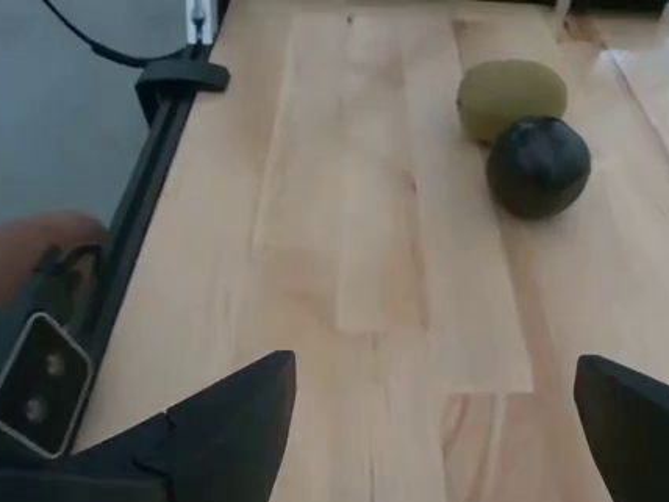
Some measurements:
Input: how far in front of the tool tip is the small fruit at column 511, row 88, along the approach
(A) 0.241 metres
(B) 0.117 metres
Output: (A) 0.241 metres
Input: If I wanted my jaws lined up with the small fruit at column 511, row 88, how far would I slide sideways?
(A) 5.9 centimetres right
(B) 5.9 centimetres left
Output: (A) 5.9 centimetres right
